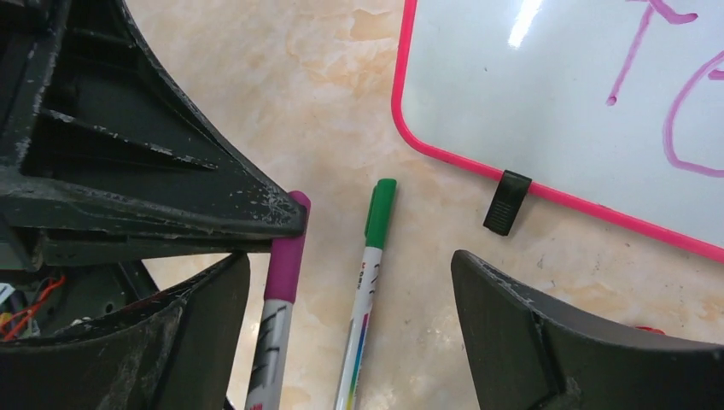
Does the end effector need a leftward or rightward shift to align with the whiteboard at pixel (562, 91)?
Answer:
right
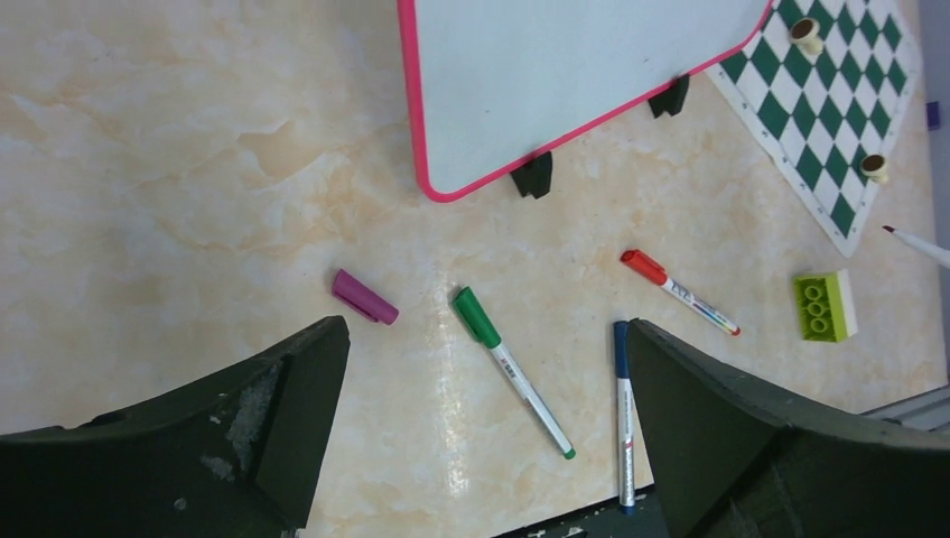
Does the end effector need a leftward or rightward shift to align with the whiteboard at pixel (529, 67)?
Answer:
right
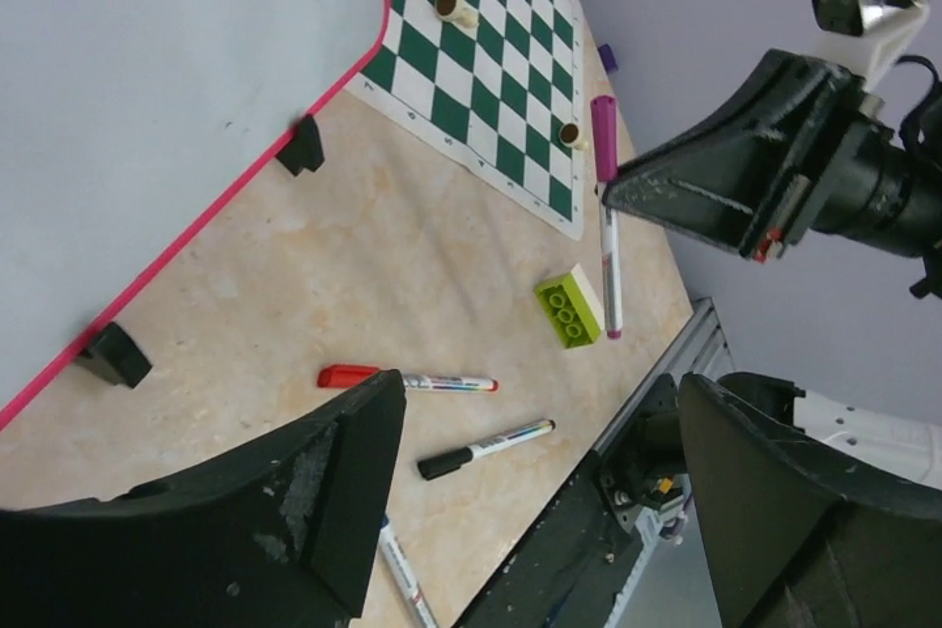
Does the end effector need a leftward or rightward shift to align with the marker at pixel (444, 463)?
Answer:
left
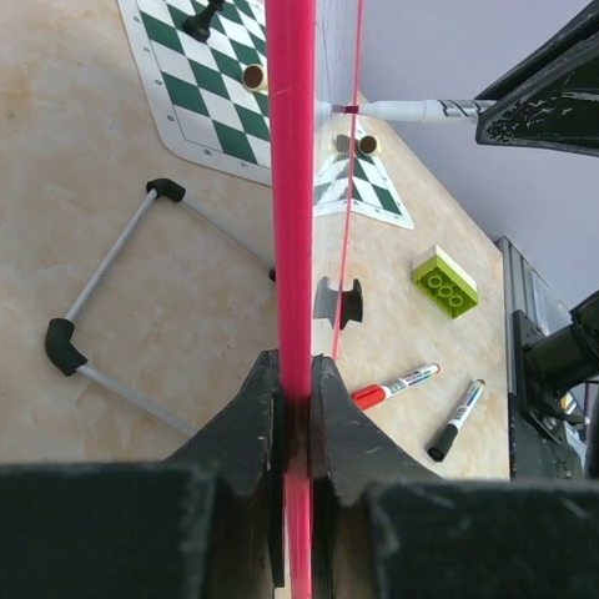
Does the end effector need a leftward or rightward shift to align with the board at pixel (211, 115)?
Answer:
left
